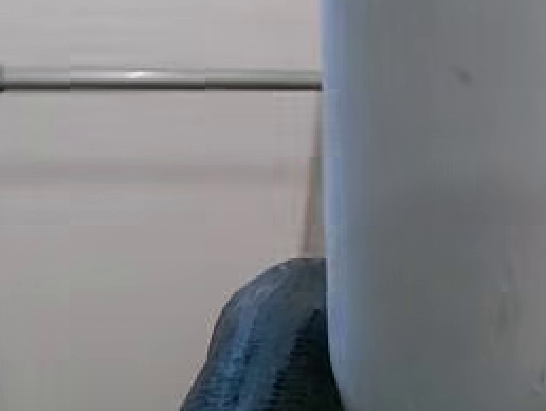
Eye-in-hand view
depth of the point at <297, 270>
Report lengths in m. I'd say 0.081 m.
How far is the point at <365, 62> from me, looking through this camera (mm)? Maybe 59 mm.
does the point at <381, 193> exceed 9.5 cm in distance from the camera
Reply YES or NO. NO
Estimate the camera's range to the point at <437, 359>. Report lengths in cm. Somewhere near 6.4 cm.
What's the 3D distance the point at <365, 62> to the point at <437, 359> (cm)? Just about 2.3 cm.
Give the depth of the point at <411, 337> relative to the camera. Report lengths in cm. Maybe 6.4 cm.
